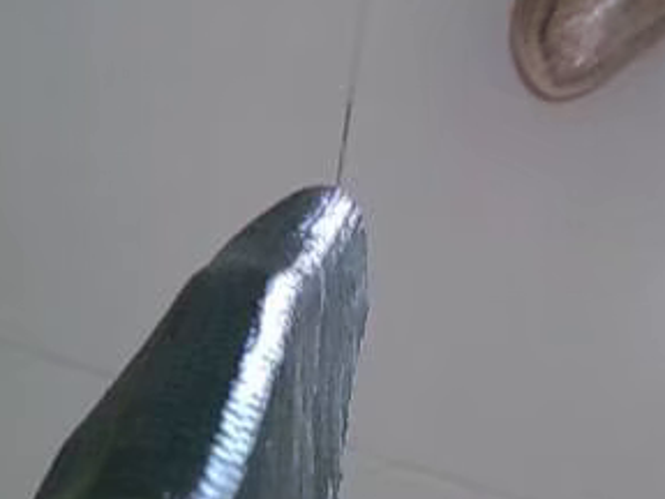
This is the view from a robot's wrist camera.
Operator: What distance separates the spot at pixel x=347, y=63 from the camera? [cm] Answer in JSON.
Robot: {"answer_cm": 38.3}
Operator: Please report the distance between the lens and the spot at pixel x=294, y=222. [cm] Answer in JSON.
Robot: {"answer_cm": 8.9}
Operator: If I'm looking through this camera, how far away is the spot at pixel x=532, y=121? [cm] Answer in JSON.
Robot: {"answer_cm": 35.6}
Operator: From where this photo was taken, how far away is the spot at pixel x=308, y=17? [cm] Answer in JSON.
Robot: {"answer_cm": 38.5}
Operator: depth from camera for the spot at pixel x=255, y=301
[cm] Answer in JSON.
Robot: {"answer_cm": 7.5}
